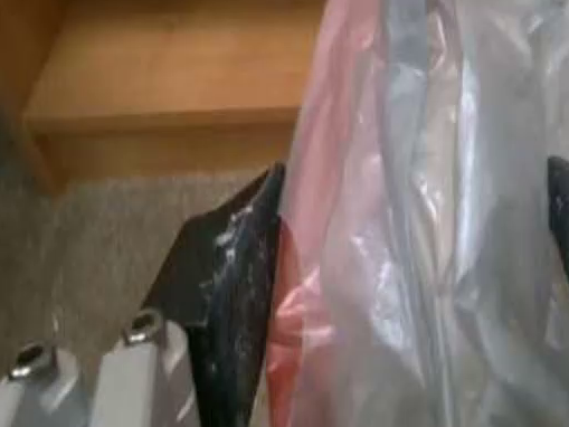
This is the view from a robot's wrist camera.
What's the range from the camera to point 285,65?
About 42.4 centimetres.
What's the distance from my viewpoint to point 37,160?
About 45.1 centimetres.
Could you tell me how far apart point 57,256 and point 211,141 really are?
About 13.2 centimetres.
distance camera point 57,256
About 44.6 centimetres.
